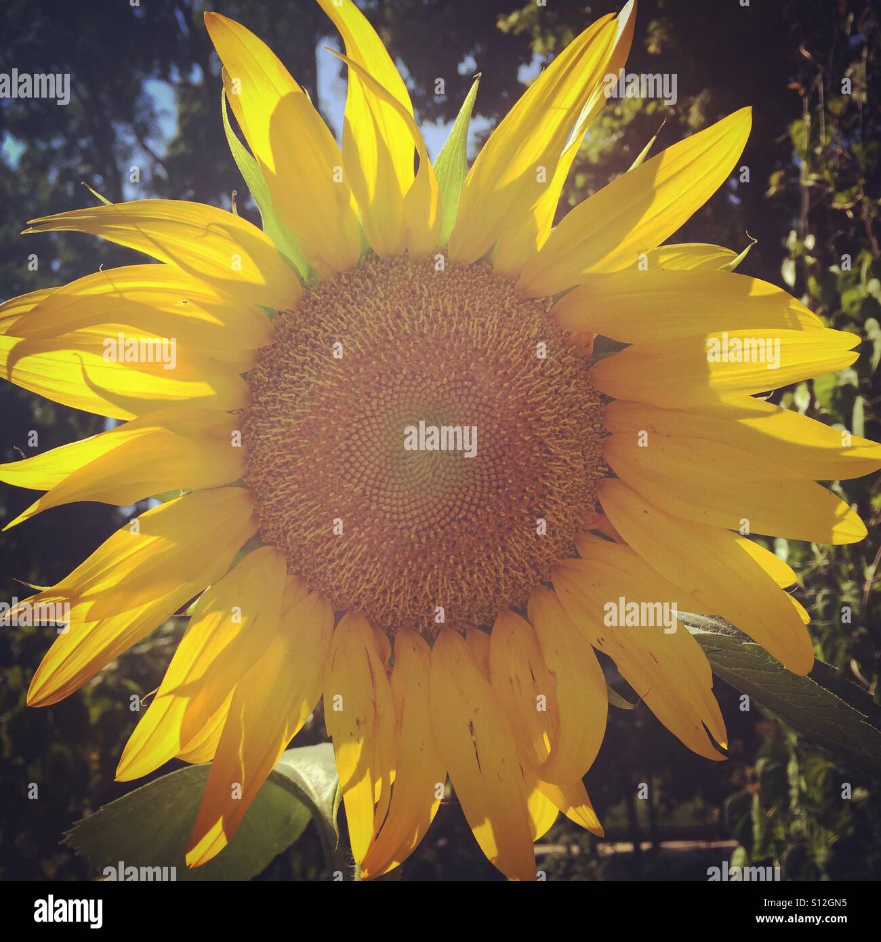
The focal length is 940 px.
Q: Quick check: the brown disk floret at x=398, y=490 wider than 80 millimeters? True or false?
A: True
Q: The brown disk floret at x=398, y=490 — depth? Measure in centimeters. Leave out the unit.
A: 28.4
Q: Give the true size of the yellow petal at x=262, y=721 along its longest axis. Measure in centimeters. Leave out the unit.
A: 8.9
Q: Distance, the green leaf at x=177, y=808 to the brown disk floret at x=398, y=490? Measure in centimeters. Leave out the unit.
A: 13.1
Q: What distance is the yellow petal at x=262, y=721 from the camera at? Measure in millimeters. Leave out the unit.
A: 279
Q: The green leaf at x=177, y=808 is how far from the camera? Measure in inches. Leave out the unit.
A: 12.1
